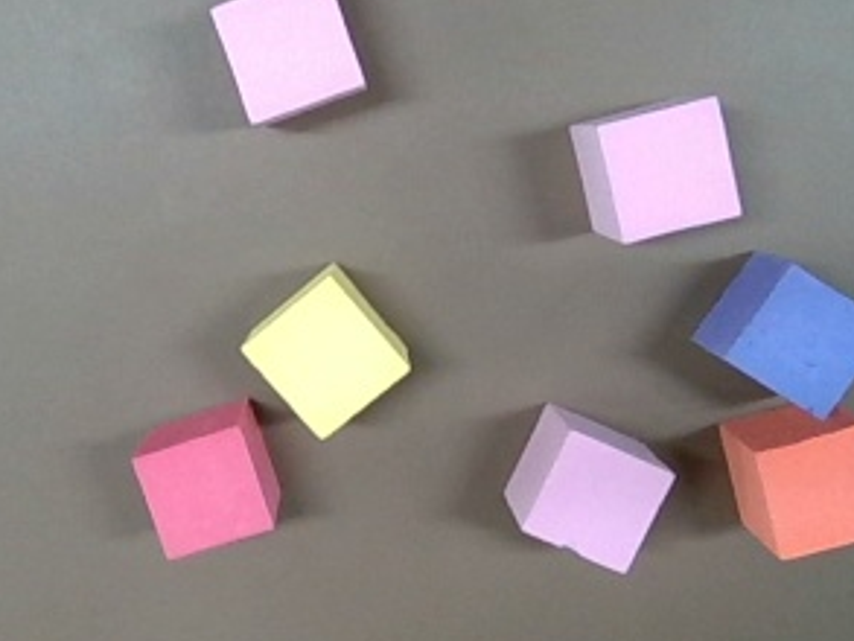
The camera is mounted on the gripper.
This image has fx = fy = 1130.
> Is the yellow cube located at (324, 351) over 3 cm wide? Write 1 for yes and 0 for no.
1
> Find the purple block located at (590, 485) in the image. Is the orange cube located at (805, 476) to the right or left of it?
right
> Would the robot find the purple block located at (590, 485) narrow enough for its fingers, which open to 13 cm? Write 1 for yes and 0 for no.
1
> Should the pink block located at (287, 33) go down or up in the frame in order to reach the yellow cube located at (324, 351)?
down
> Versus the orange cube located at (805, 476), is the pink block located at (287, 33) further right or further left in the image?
left
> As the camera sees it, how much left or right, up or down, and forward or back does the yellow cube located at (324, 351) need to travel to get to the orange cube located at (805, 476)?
right 24.6 cm, down 6.4 cm and forward 0.1 cm
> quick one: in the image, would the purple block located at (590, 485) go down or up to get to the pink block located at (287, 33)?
up
